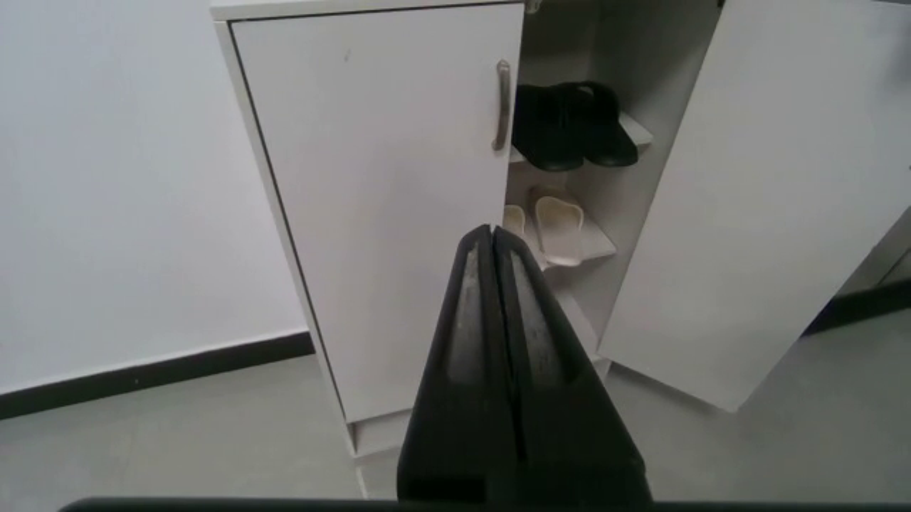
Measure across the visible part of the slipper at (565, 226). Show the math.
Real span ≈ 6.9 cm
Edge pixels: (537, 226), (581, 226)
Span in the image = 581 - 537 = 44 px
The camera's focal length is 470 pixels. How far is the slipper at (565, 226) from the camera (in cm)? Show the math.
Distance = focal length * real span / span in the image = 470 * 6.9 / 44 = 73.7 cm
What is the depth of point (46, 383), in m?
0.790
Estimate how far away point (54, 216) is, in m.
0.618
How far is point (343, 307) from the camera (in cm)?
51.6
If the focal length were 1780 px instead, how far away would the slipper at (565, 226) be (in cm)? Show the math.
Distance = focal length * real span / span in the image = 1780 * 6.9 / 44 = 279.1 cm
